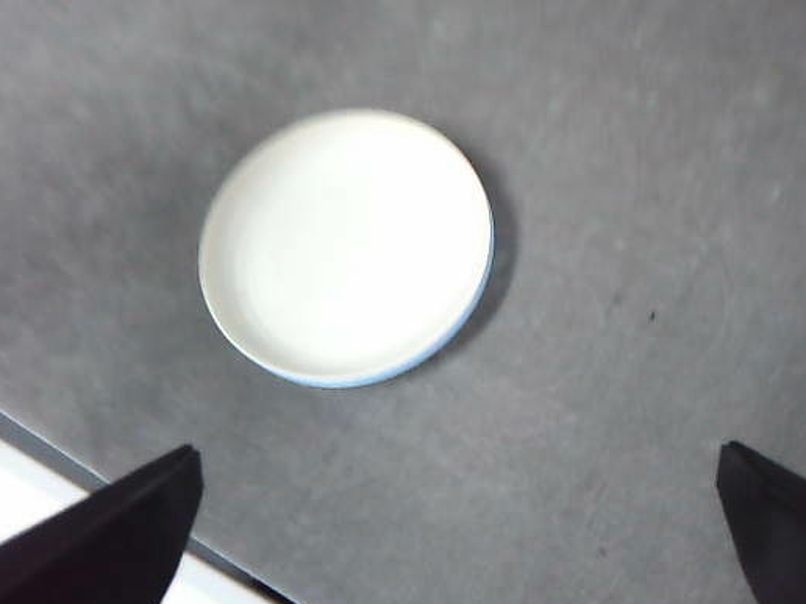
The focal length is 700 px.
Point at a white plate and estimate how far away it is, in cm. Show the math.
Position in the image: (344, 261)
Opposite edges: (212, 316), (479, 182)
Size in pixels = √((479 − 212)² + (316 − 182)²) = 299 px
Physical size ≈ 20.4 cm
Distance = focal length × physical size ÷ size in pixels = 700 × 20.4 ÷ 299 = 47.8 cm
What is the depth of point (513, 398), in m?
0.447
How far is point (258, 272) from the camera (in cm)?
50.5
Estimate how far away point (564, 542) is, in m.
0.409
